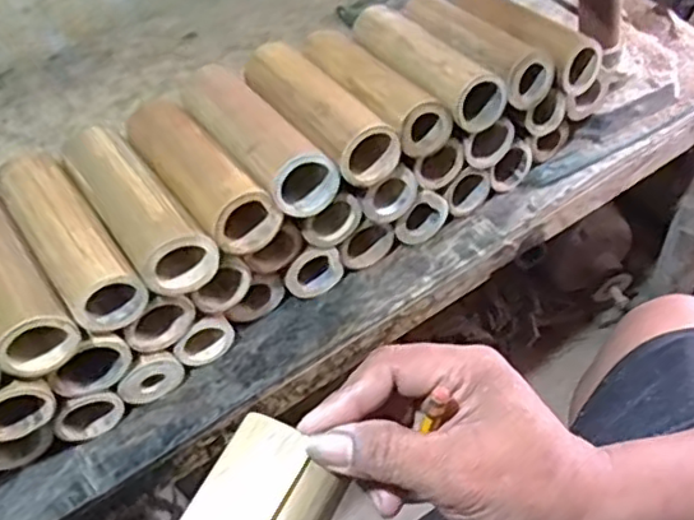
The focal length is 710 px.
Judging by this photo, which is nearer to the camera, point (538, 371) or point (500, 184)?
point (500, 184)

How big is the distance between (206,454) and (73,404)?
112 millimetres

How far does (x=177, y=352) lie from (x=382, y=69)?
30.6 centimetres

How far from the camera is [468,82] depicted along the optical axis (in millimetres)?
611

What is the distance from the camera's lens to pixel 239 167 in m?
0.610

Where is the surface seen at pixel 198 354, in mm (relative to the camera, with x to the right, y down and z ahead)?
(-124, 85, 655)

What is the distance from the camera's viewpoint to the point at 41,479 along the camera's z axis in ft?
2.024

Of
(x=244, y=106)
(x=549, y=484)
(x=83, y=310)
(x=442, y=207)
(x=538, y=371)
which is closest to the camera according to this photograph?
(x=549, y=484)

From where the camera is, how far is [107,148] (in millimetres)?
635

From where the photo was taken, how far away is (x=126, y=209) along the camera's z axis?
1.954 ft

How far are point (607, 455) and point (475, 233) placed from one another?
422 millimetres

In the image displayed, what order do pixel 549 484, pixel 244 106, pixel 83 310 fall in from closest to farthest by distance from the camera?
pixel 549 484 → pixel 83 310 → pixel 244 106

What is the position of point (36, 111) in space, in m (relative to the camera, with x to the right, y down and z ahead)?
(-0.366, -0.177, 0.978)

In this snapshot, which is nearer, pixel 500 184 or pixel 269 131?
pixel 269 131

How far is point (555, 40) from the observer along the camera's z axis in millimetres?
648

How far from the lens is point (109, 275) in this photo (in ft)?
1.798

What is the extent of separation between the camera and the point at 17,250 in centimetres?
58.1

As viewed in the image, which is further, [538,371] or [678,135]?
[538,371]

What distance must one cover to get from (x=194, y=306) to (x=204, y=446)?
0.124 meters

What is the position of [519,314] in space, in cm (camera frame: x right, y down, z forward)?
(27.5, 8.6, 109.4)

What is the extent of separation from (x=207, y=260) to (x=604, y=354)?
36.3cm

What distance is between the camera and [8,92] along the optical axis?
3.321ft

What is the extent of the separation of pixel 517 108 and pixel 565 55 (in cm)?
6.7
